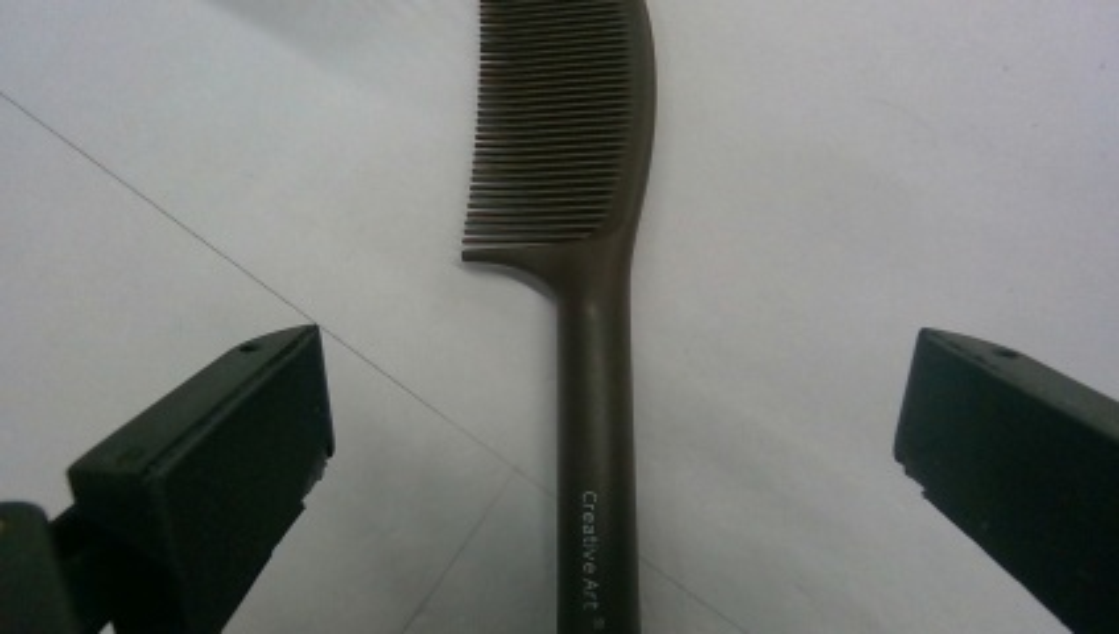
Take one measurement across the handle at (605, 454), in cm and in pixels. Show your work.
Actual size ≈ 1.7 cm
Edges: (560, 456), (631, 454)
Apparent size = √((631 − 560)² + (456 − 454)²) = 71 px
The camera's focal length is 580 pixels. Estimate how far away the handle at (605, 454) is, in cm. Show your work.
Depth = focal length × actual size / apparent size = 580 × 1.7 / 71 = 13.9 cm
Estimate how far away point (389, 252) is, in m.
0.163
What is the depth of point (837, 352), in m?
0.152
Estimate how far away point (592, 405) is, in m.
0.140
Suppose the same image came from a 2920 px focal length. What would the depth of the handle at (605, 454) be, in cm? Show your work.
Depth = focal length × actual size / apparent size = 2920 × 1.7 / 71 = 69.9 cm
